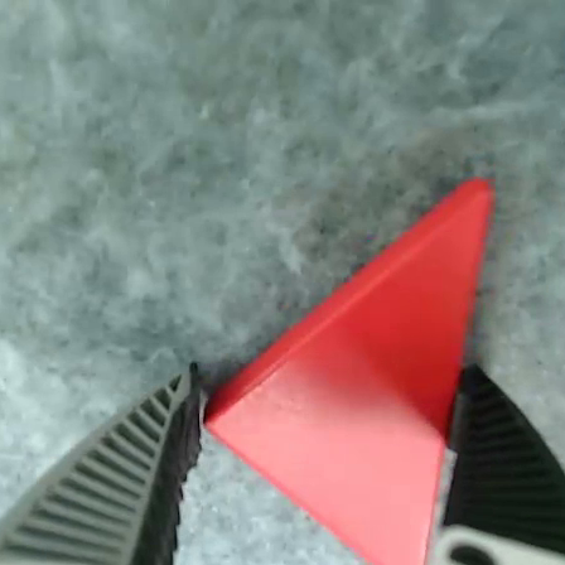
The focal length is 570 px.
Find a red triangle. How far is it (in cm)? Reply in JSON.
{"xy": [339, 413], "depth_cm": 10.5}
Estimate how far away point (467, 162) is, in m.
0.093
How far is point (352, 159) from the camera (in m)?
0.092
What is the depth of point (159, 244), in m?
0.099
